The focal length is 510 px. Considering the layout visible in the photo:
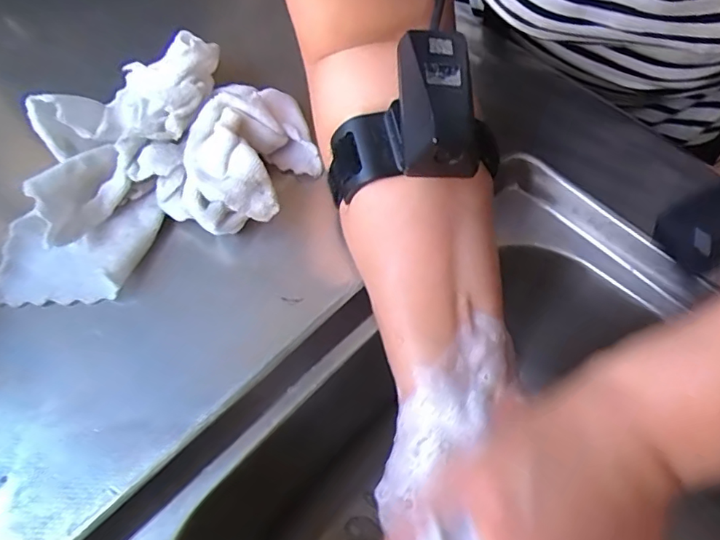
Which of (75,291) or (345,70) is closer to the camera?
(345,70)

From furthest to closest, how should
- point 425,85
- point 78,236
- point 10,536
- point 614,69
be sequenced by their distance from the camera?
point 614,69 > point 78,236 > point 10,536 > point 425,85

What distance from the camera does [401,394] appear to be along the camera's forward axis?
22.9 cm

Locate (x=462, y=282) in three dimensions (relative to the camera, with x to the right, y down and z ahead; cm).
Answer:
(4.9, 0.6, 23.9)

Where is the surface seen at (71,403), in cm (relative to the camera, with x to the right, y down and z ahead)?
(-14.1, 6.6, 26.5)

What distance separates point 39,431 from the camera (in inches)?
10.27

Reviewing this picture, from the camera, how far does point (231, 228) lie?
0.29m

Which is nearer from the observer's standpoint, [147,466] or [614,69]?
[147,466]

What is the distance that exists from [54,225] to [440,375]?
8.03 inches

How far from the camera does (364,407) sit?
41.0 cm

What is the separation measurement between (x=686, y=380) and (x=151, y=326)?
10.09 inches

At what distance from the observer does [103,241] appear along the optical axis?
294 millimetres

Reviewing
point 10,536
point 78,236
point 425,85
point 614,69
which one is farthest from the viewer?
point 614,69

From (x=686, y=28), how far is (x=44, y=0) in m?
0.55

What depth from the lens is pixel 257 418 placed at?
276 millimetres

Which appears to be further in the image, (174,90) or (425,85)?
(174,90)

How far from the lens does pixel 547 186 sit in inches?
12.67

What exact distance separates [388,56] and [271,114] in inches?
3.37

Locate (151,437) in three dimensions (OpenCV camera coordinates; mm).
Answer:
(-101, 81, 258)

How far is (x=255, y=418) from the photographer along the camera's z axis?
0.906 feet

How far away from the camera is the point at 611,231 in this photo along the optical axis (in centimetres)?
30.6

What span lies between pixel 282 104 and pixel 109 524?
0.24 meters

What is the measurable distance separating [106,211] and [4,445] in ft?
0.41
